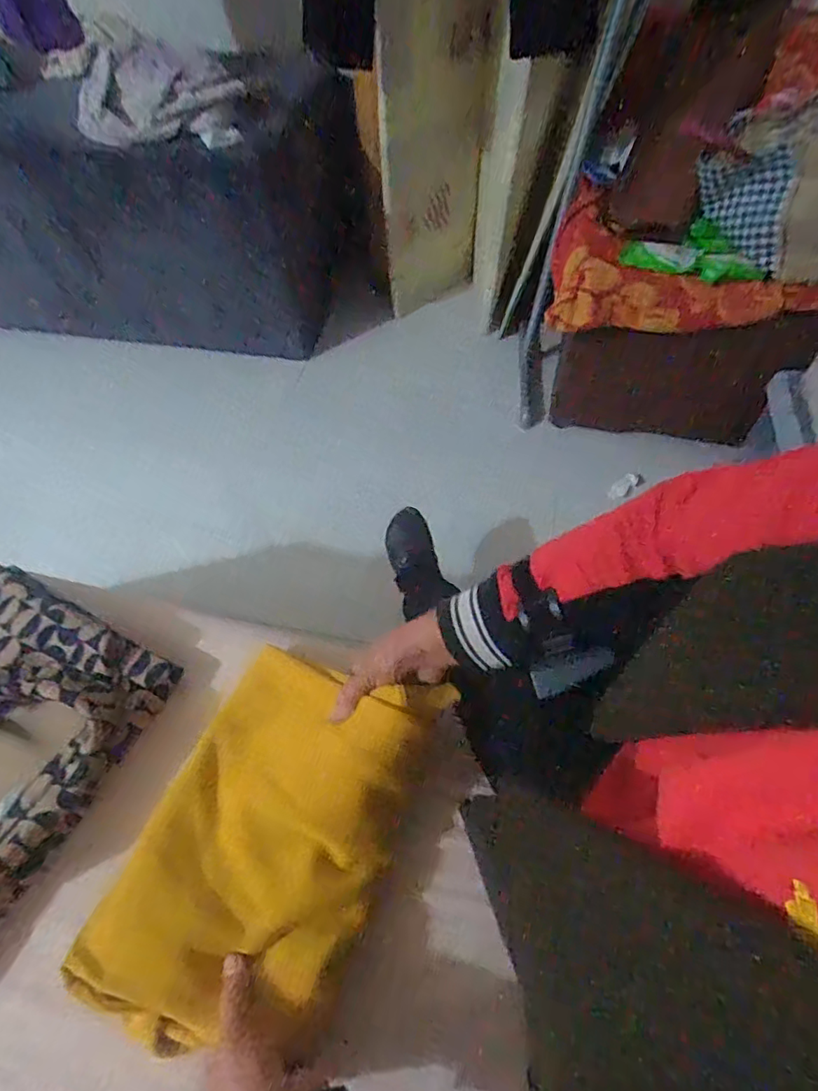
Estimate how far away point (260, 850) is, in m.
0.446
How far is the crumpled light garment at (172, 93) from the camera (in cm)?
115.4
